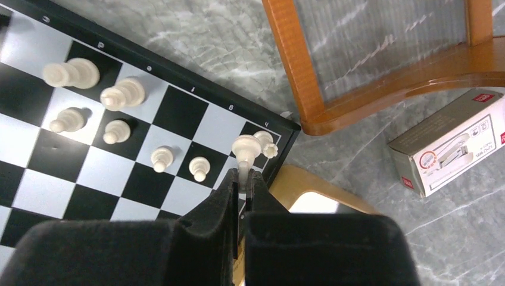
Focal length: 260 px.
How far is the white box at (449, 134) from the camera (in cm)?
24.8
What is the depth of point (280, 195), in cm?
21.2
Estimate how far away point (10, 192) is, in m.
0.179
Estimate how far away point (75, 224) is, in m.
0.034
